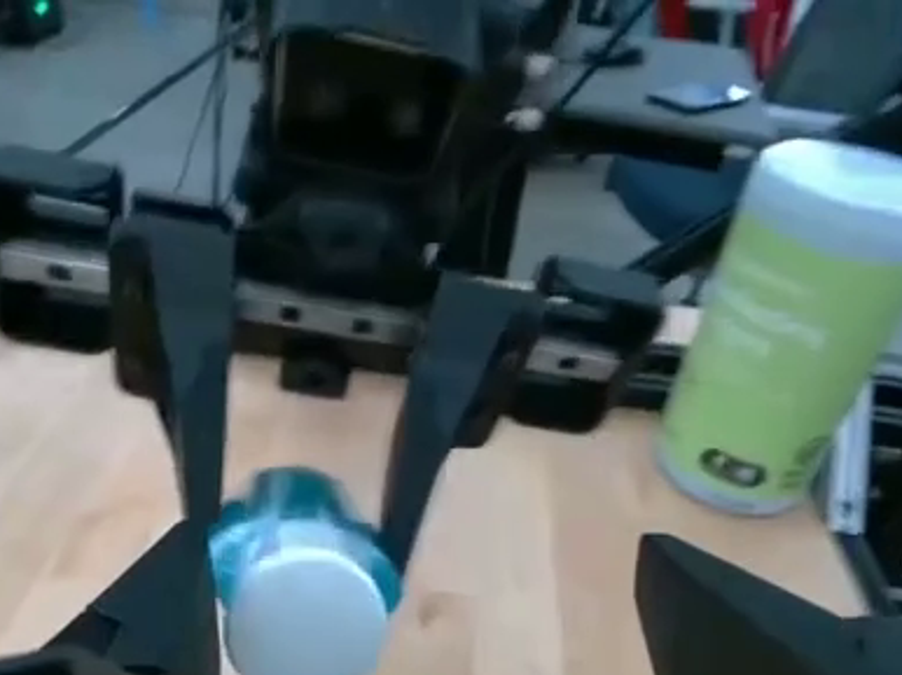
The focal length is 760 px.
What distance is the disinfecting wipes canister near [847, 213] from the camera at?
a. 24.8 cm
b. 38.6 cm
b
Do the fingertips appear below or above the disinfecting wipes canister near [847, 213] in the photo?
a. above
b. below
b
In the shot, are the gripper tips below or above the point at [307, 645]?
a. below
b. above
b
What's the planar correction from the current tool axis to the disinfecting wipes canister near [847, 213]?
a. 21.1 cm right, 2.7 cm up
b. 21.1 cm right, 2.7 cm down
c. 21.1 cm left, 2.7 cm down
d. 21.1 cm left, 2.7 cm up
a
